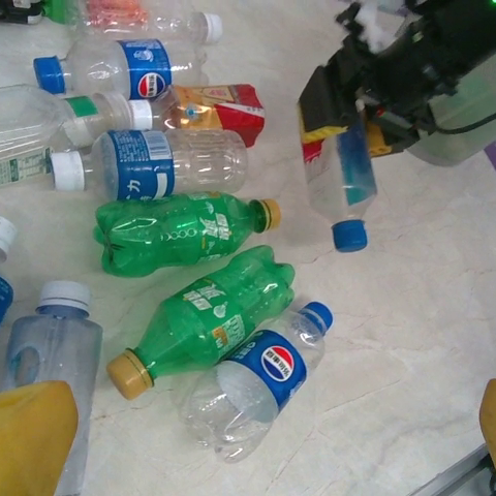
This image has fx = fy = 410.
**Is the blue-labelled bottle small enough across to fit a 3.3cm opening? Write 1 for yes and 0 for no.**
0

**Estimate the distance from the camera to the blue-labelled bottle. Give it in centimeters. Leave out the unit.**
28.7

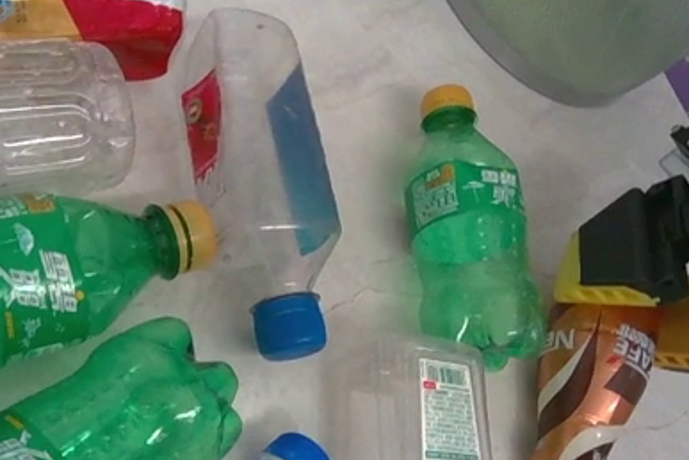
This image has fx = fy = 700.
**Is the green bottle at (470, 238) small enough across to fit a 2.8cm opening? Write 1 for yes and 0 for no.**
0

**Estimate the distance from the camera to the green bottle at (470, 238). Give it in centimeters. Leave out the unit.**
34.8

